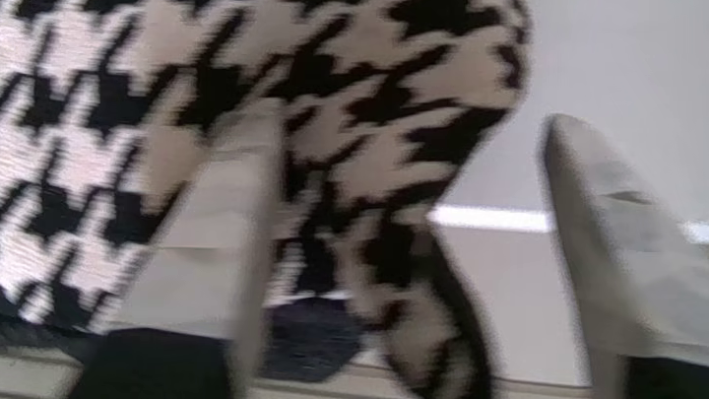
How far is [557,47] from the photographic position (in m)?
0.220

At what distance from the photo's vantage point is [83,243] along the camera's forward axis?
14.8cm

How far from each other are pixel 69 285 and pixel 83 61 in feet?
0.172

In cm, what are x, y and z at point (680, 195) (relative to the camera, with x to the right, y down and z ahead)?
(10.2, -0.1, 19.9)

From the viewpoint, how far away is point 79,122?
144 millimetres

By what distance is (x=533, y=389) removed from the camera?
0.617 m

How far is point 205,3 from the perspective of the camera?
0.139 meters

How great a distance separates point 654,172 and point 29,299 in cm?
18.3

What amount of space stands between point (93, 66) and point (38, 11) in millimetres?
20

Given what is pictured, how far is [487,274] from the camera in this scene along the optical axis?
655 millimetres

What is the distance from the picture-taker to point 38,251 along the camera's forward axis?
0.493 feet

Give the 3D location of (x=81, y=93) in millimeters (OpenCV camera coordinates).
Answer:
(-62, -24, 143)

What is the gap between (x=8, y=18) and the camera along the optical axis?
14.6 cm

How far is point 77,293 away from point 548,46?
0.169 m

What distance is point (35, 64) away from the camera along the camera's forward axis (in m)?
0.144

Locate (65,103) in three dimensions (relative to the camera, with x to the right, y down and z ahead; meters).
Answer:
(-0.066, -0.022, 0.144)
